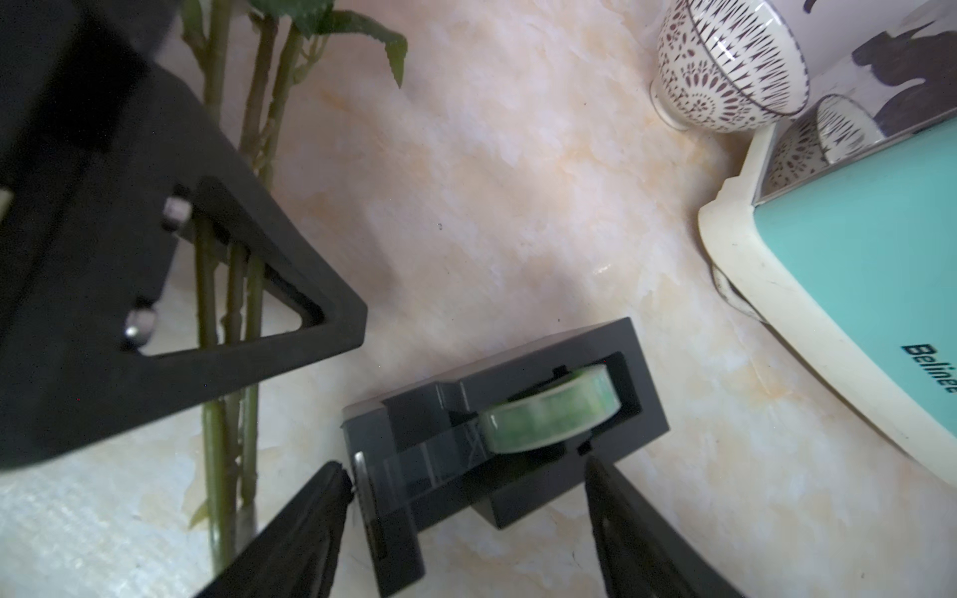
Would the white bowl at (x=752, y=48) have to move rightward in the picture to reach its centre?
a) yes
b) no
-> b)
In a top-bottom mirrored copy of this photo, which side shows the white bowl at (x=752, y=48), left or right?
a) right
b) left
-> a)
